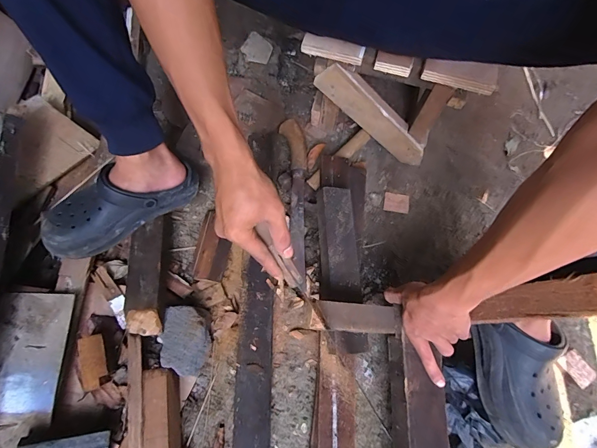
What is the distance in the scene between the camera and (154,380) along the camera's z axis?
1.730 ft

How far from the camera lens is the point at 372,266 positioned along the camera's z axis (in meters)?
0.69

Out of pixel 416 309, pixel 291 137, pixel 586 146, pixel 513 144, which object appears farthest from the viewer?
pixel 513 144

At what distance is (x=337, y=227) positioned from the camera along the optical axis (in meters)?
0.57

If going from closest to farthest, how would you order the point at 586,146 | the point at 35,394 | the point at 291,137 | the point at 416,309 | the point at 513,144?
1. the point at 586,146
2. the point at 416,309
3. the point at 35,394
4. the point at 291,137
5. the point at 513,144

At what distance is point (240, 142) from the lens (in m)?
0.34

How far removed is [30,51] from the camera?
0.76m

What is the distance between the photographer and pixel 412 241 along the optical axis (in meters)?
0.71

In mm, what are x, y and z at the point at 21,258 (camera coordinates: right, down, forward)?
(-485, 60, 570)

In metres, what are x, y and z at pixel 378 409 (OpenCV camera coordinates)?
(0.143, 0.331, 0.581)

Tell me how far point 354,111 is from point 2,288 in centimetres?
68.4

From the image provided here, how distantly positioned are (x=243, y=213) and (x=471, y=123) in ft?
2.35

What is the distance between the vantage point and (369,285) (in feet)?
2.22

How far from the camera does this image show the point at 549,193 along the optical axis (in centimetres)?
24.4

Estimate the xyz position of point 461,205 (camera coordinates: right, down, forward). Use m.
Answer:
(0.360, -0.041, 0.723)

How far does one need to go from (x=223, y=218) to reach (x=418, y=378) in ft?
1.13

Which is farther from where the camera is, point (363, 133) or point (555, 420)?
point (363, 133)

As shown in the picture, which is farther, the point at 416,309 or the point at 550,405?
the point at 550,405

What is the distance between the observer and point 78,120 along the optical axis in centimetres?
74.6

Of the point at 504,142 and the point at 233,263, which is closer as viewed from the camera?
the point at 233,263

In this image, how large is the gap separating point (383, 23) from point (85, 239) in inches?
21.83

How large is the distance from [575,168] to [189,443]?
65.9cm
